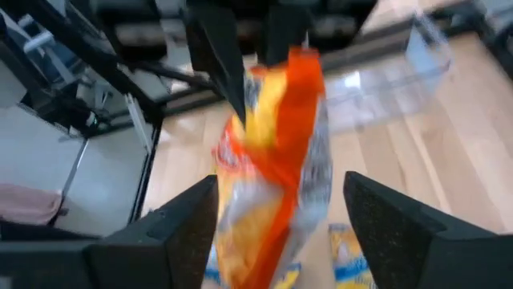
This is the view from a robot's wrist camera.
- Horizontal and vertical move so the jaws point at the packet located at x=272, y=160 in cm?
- left: 0.4 cm, then up: 1.4 cm
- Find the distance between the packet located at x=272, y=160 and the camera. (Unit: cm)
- 10.1 cm
